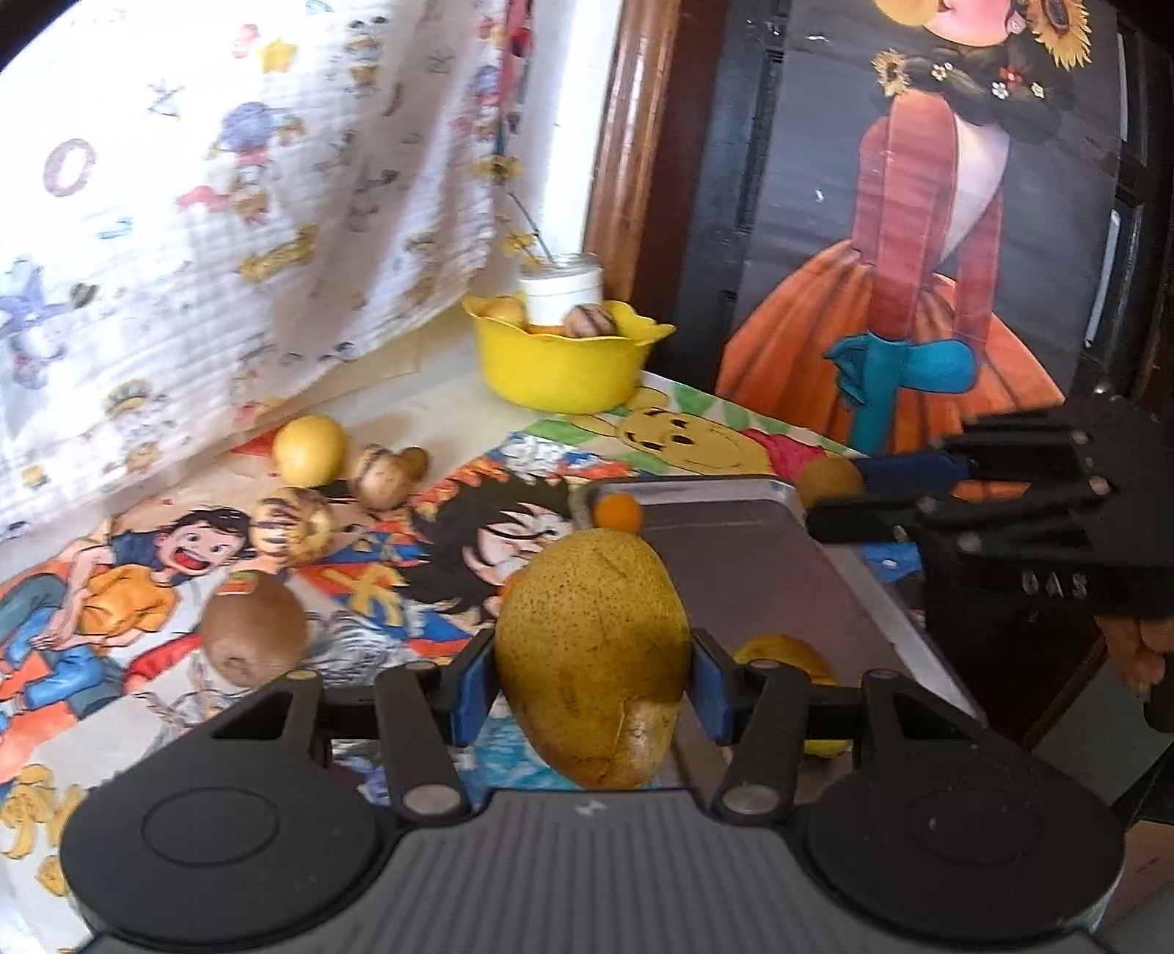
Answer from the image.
<question>For a two-finger grasp, how wide is the white jar? Round it.</question>
<answer>3in.</answer>
<question>Farther one, the metal tray or the white jar?</question>
<answer>The white jar.</answer>
